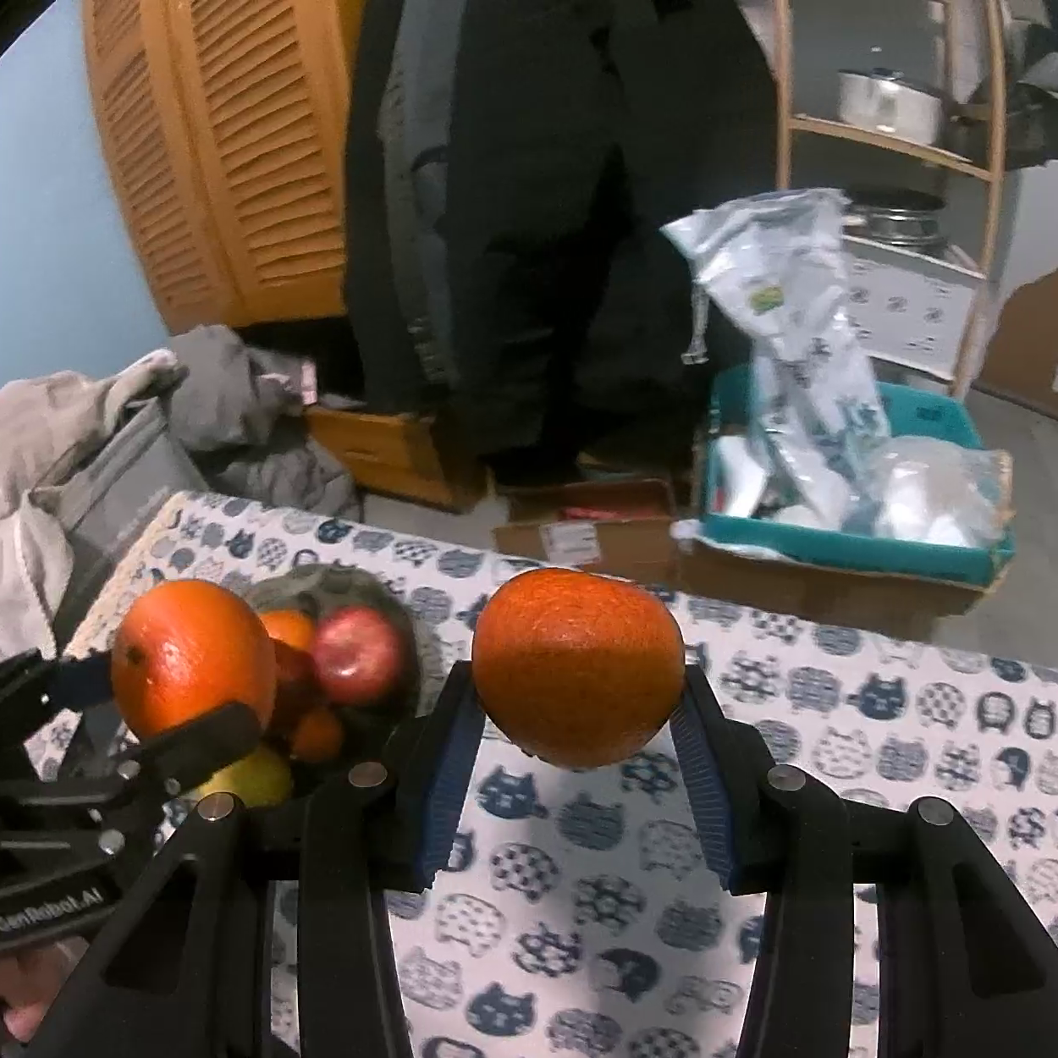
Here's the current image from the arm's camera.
- Depth-wise, the bright orange at pixel (576, 658) or the smaller orange at pixel (317, 739): which comes first? Reply in plain English.
- Comparing the bright orange at pixel (576, 658) with the smaller orange at pixel (317, 739), the nearer to the camera is the bright orange.
